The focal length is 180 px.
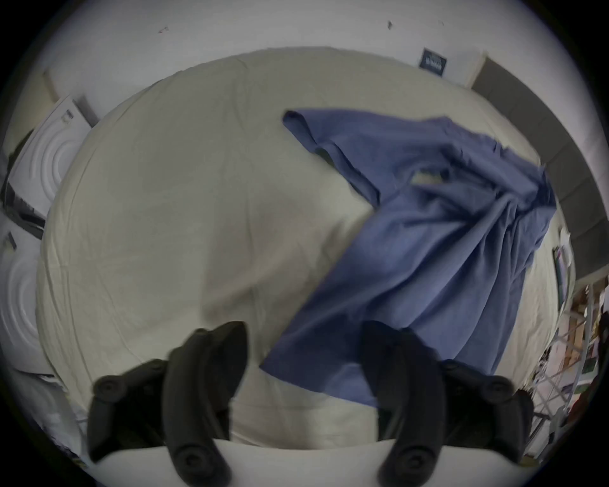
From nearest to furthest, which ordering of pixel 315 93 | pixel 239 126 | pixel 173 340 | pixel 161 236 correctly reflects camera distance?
pixel 173 340 < pixel 161 236 < pixel 239 126 < pixel 315 93

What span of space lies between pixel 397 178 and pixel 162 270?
23.7 centimetres

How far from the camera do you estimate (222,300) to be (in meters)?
0.122

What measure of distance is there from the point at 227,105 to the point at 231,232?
0.224m

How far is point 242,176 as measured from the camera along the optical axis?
15.7 centimetres

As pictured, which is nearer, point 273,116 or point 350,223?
point 350,223

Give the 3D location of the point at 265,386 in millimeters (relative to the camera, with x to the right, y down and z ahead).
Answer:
(-28, 104, 102)

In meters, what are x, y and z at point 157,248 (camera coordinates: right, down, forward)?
(-0.138, 0.004, 0.133)

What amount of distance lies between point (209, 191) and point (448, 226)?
249mm

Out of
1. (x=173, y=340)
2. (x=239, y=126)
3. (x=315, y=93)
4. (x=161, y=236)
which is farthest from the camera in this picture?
(x=315, y=93)

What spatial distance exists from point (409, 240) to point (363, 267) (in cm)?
5.5

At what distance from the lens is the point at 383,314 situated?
13.3cm

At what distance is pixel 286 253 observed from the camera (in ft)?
0.441

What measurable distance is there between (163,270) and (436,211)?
0.925 ft

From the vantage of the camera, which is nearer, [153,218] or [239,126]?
[153,218]

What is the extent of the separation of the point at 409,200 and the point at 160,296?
0.262m

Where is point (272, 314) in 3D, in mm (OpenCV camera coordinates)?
(-23, 50, 120)

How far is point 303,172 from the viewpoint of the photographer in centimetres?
16.0

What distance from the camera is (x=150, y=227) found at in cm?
14.0

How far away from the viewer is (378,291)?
0.136m

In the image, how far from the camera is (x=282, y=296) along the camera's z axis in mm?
124

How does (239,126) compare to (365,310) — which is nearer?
(365,310)

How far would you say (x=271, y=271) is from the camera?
0.130 metres
